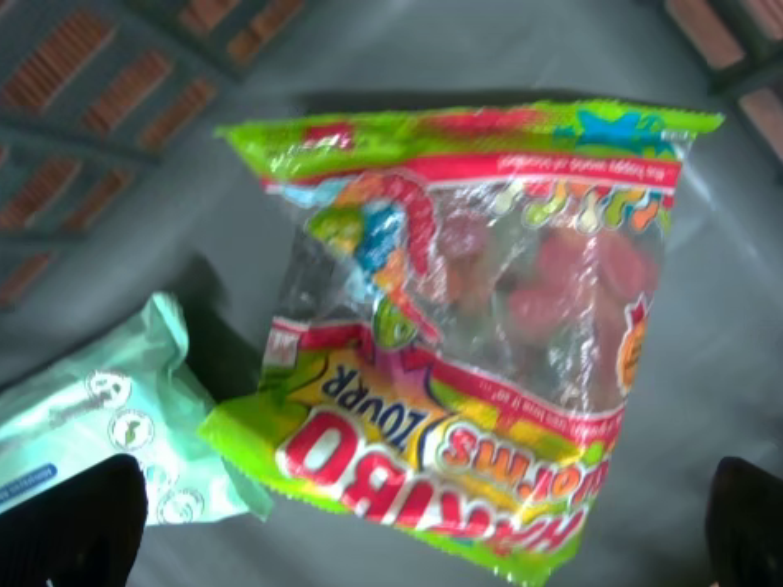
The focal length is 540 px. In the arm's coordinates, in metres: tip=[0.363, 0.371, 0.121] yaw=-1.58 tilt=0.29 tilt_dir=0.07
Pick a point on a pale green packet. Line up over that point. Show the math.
Pale green packet: at (117, 401)
Spot straight below the gripper: (423, 350)
Error right in the image ≈ -0.095 m
Error up in the image ≈ -0.011 m
Image right, in the arm's axes = (cos(yaw), sin(yaw)) = (cos(-1.58), sin(-1.58)) = (-0.009, -1.000)
Image up, in the arm's axes = (-sin(yaw), cos(yaw)) = (1.000, -0.009)
Move = error right · image right + error up · image up = -0.095 · (-0.009, -1.000) + (-0.011) · (1.000, -0.009) = (-0.010, 0.095) m
New position = tip + move = (0.363, 0.371) + (-0.010, 0.095) = (0.353, 0.466) m
Distance to move = √((-0.010)² + 0.095²) = 0.096 m
Lined up before the move (within 0.02 m)? 0.096 ≥ 0.02, so no
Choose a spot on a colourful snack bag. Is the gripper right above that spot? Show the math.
Colourful snack bag: at (518, 239)
Spot straight below the gripper: (423, 350)
Error right in the image ≈ 0.028 m
Error up in the image ≈ 0.041 m
Image right, in the arm's axes = (cos(yaw), sin(yaw)) = (cos(-1.58), sin(-1.58)) = (-0.009, -1.000)
Image up, in the arm's axes = (-sin(yaw), cos(yaw)) = (1.000, -0.009)
Move = error right · image right + error up · image up = 0.028 · (-0.009, -1.000) + 0.041 · (1.000, -0.009) = (0.041, -0.028) m
New position = tip + move = (0.363, 0.371) + (0.041, -0.028) = (0.404, 0.343) m
Distance to move = √(0.041² + (-0.028)²) = 0.050 m
Lined up (within 0.02 m)? 0.050 ≥ 0.02, so no
